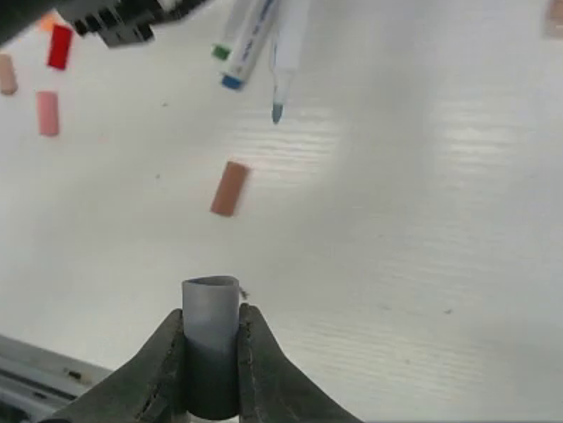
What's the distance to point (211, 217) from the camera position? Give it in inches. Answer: That's 13.0 in.
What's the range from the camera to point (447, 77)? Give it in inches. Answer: About 10.6 in.
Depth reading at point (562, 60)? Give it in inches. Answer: It's 9.7 in away.
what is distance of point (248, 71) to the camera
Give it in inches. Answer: 12.6 in or so.
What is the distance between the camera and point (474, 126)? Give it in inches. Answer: Maybe 10.4 in.
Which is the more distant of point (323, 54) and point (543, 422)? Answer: Point (323, 54), I'd say.
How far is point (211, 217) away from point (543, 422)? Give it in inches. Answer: ~7.8 in
